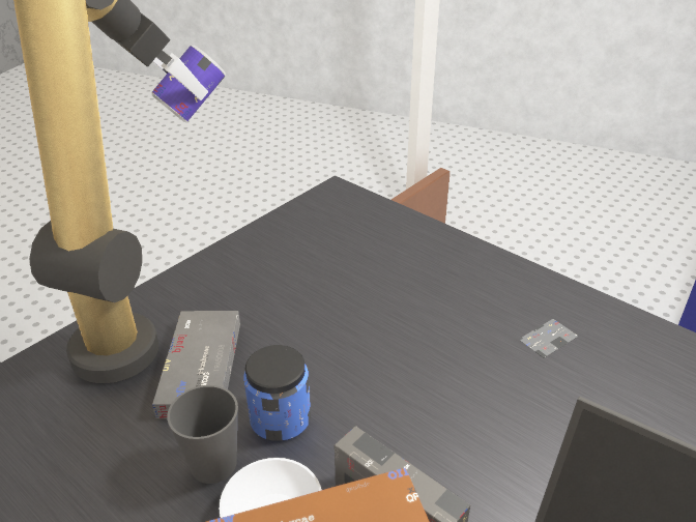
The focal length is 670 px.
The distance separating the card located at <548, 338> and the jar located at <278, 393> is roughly 48.0cm.
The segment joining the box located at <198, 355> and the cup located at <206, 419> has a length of 14.9cm.
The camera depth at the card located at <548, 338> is 110.7cm.
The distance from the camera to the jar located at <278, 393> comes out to 88.8cm.
